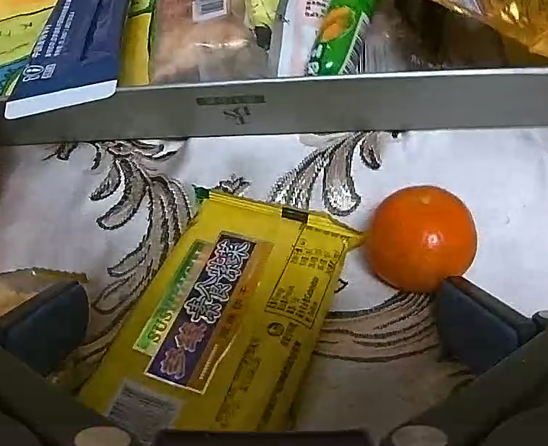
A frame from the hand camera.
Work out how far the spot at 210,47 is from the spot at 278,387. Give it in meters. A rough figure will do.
Approximately 0.12 meters.
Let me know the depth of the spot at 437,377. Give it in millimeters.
Roughly 136 millimeters from the viewpoint.
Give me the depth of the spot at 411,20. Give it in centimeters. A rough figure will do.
20 centimeters or so.
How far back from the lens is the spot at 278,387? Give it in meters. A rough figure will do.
Depth: 0.13 meters.
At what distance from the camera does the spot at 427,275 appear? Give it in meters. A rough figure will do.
Close to 0.15 meters.
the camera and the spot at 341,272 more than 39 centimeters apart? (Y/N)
N
